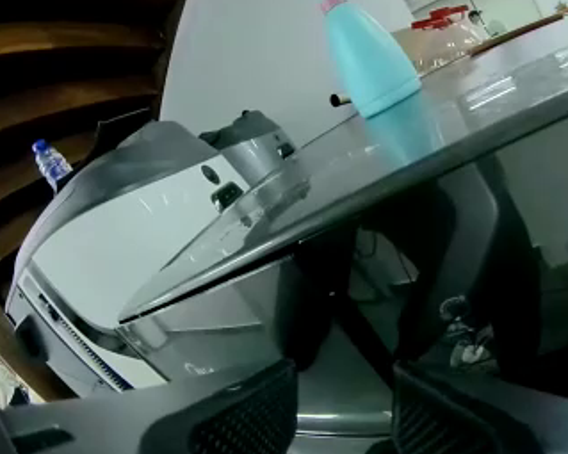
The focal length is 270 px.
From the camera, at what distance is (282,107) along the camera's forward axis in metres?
1.513

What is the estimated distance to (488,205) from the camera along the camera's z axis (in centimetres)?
6.1

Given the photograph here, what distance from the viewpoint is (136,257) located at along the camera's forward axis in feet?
1.419

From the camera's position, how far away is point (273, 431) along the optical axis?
0.277 ft

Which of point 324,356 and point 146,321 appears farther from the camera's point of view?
point 146,321

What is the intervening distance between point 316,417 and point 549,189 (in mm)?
143

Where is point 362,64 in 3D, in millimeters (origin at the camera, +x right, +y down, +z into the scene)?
(78, -178, 256)

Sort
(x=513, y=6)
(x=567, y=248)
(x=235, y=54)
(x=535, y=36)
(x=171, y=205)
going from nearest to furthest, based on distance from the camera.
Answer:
(x=567, y=248) < (x=535, y=36) < (x=171, y=205) < (x=235, y=54) < (x=513, y=6)

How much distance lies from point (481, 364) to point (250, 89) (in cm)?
169.6

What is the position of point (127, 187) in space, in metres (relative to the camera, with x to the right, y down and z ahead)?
(-0.271, -0.065, 0.448)

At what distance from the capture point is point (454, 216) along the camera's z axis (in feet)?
0.220

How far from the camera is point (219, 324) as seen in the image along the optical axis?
126 millimetres

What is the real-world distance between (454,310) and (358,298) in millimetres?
35

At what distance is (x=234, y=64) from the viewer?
4.790ft

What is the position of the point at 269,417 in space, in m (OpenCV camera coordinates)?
(-0.008, 0.066, 0.084)

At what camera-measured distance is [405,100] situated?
0.247m

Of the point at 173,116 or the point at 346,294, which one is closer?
the point at 346,294

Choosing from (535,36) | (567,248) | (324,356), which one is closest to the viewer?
(567,248)

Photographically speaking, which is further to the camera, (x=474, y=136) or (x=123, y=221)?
(x=123, y=221)

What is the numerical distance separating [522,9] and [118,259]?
6.252 m

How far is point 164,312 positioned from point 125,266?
34.6 centimetres

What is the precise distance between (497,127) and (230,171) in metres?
0.699

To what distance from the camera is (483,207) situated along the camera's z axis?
0.062m
